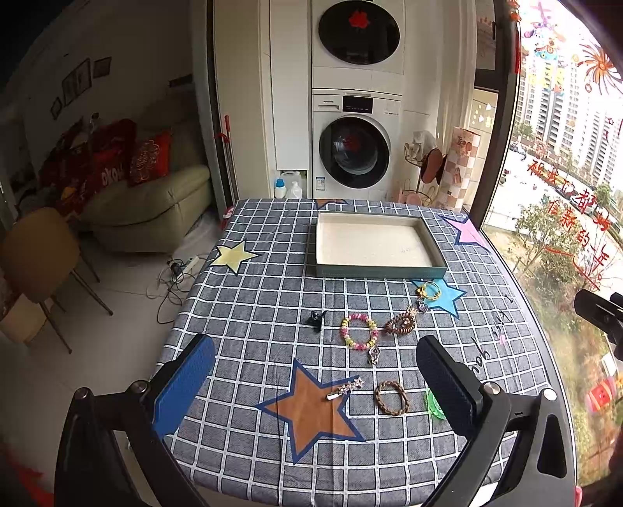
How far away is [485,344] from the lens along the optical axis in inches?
14.02

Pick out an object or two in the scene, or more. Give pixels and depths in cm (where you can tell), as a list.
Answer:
- sofa [148, 203]: 102.4 cm
- star hairpin [345, 388]: 32.0 cm
- black clip [316, 319]: 40.6 cm
- brown beaded bracelet [399, 325]
- braided brown ring [391, 397]
- chair [37, 257]

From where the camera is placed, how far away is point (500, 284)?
1.530 ft

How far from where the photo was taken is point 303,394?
318mm

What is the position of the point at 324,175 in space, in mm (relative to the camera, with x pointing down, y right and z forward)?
(-647, 73, 1631)

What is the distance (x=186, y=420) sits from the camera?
0.271 metres

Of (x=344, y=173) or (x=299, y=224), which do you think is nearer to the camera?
(x=299, y=224)

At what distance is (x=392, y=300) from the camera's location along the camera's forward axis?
44.7 centimetres

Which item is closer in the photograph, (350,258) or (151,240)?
(350,258)

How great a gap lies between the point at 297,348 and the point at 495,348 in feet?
1.247

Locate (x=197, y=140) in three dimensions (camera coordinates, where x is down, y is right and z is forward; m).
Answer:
(-0.832, -0.770, 1.294)

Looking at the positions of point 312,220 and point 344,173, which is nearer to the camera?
point 312,220

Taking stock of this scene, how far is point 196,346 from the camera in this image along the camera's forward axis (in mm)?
94

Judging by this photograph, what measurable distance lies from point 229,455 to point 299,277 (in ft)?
1.169

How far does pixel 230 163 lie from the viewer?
3.974ft

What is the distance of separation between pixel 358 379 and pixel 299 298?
191 millimetres

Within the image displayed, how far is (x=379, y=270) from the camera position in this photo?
0.476 metres

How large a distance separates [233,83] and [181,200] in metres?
0.705
